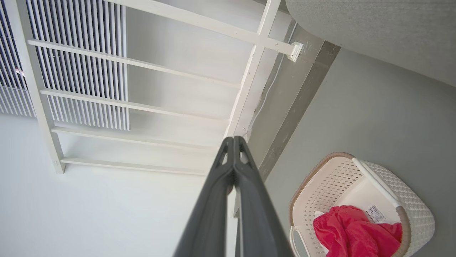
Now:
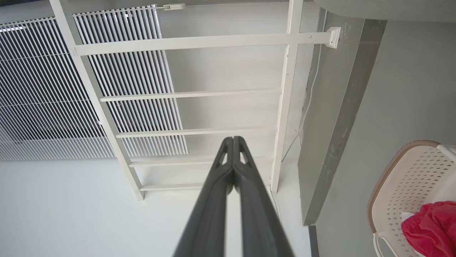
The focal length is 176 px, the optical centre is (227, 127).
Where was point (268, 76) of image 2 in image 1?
[231, 71]
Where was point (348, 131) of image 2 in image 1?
[287, 137]
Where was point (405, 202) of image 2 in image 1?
[320, 203]
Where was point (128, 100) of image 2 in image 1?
[65, 52]
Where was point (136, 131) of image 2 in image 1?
[69, 91]
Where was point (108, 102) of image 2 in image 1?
[38, 47]
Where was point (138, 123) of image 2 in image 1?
[72, 81]
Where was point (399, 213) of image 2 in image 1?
[314, 211]
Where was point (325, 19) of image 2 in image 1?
[292, 33]
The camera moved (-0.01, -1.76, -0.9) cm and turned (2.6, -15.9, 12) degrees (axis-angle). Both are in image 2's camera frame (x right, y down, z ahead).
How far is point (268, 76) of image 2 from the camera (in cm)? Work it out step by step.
Same point in image 1: (231, 71)
Lens distortion: small
With the camera's turn undone = (231, 71) rotated by (-2.6, 15.9, -12) degrees = (269, 73)
Disparity in y = 73 − 76 = -3 px, too small to triangulate
Depth ≈ 99.6 cm
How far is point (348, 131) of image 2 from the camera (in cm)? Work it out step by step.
Same point in image 1: (287, 137)
Lens distortion: small
With the camera's turn undone = (287, 137) rotated by (-2.6, 15.9, -12) degrees = (351, 127)
Disparity in y = 127 − 131 = -4 px, too small to triangulate
Depth ≈ 71.0 cm
